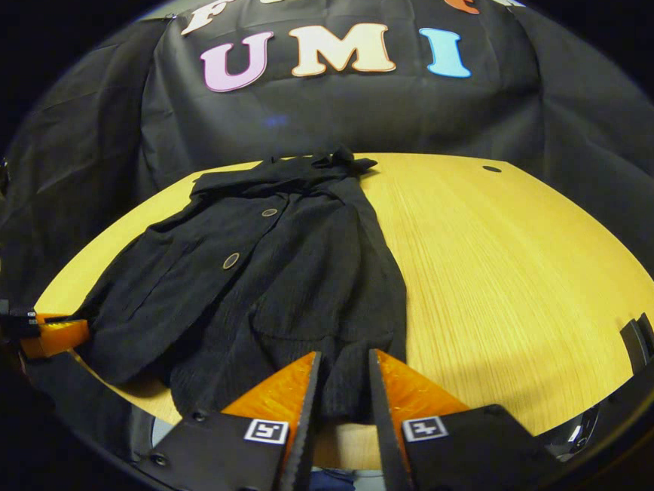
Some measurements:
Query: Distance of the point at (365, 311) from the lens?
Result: 17.5 centimeters
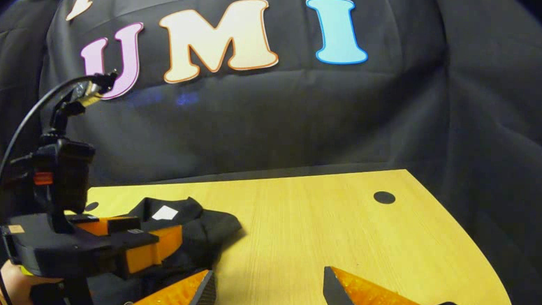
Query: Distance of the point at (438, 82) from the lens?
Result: 65.4 centimeters
